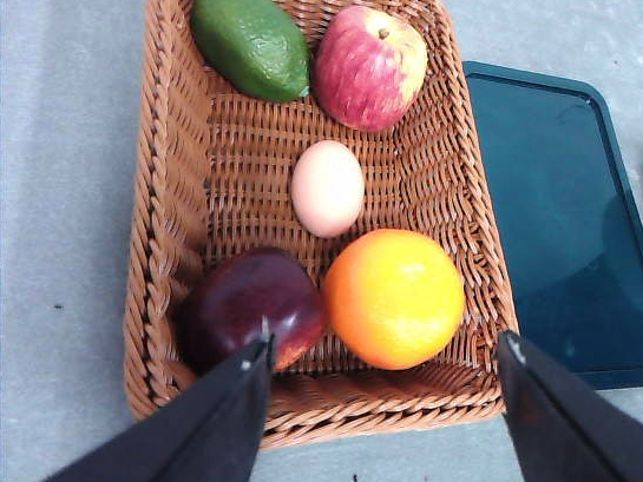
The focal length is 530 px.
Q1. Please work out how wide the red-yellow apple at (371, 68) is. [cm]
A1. 6.7 centimetres

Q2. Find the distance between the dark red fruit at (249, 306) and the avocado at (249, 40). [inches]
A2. 6.4 inches

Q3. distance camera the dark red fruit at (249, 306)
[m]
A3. 0.242 metres

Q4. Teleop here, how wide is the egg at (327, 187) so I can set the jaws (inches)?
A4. 1.7 inches

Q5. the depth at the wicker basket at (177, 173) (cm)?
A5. 27.8 centimetres

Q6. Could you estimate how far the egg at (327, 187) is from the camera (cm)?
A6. 30.8 centimetres

